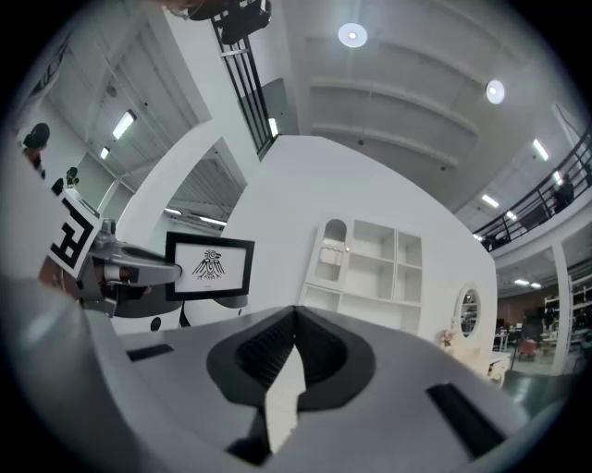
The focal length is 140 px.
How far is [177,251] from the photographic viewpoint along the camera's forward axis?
170 millimetres

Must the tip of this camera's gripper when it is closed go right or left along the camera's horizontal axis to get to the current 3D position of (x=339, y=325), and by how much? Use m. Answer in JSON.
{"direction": "right", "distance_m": 0.033}

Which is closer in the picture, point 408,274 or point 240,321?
point 240,321

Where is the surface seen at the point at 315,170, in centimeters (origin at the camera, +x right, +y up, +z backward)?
(25.2, 92.9, -185.0)

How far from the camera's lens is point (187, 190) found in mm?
2904

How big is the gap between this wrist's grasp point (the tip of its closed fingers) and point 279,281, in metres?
1.237

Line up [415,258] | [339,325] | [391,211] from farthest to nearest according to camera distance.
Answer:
1. [391,211]
2. [415,258]
3. [339,325]

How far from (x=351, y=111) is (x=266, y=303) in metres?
5.395

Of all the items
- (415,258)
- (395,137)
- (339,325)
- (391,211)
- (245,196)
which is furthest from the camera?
(395,137)

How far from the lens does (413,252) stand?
43.67 inches

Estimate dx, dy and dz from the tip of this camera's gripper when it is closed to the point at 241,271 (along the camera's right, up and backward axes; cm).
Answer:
(-10.5, -1.7, -15.6)

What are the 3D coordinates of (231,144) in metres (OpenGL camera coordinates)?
(-0.777, 1.075, -1.370)

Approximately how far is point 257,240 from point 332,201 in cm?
96.9

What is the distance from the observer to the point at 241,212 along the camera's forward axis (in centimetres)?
166.6

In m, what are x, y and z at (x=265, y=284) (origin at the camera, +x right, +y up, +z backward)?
(-0.308, -0.462, -1.278)

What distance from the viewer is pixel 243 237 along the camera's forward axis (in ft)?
4.962

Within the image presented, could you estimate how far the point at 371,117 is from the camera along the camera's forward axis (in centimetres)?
332.2

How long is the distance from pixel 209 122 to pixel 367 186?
1931mm

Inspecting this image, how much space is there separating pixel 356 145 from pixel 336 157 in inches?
123.57

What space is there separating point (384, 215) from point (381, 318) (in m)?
1.097

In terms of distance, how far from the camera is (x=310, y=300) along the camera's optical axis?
1178mm

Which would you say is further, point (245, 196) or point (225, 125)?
point (245, 196)

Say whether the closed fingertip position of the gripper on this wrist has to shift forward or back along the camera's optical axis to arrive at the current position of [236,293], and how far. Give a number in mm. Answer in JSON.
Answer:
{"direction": "forward", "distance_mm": 149}

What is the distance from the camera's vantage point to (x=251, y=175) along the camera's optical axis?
1906 millimetres

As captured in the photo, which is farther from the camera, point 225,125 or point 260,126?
point 260,126

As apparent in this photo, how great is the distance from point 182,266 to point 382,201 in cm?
189.4

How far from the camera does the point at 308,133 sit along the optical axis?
3.983 m
